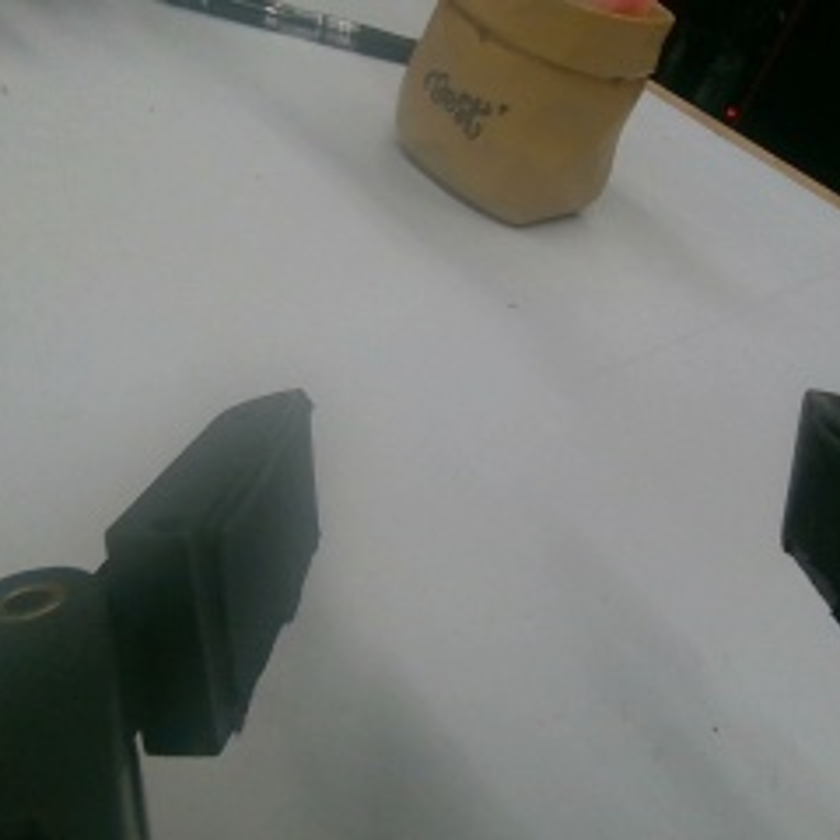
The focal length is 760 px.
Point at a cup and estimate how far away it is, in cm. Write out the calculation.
Position in the image: (530, 110)
Opposite edges: (417, 43), (620, 129)
Span in the image = sqrt((620 - 417)^2 + (129 - 43)^2) = 220 px
Actual span ≈ 7.8 cm
Distance = focal length * actual span / span in the image = 760 * 7.8 / 220 = 26.9 cm
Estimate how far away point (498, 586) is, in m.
0.156
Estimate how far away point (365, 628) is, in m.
0.140
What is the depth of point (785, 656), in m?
0.167
